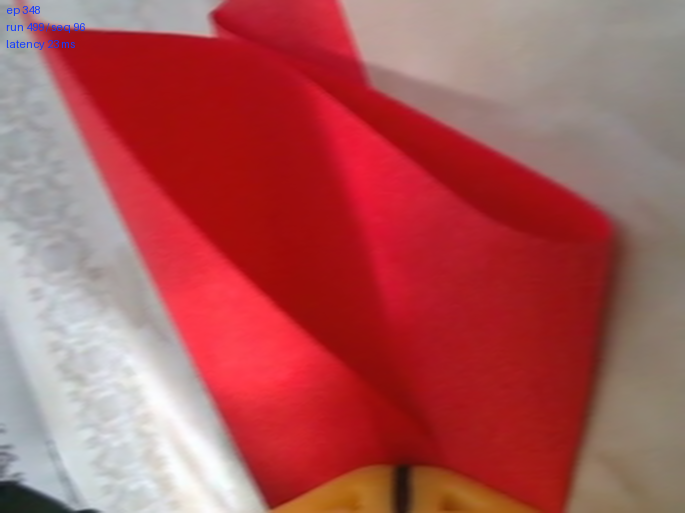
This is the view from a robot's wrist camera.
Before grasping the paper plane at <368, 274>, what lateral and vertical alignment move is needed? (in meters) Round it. 0.00 m to the left, then 0.03 m up
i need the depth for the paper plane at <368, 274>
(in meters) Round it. 0.08 m
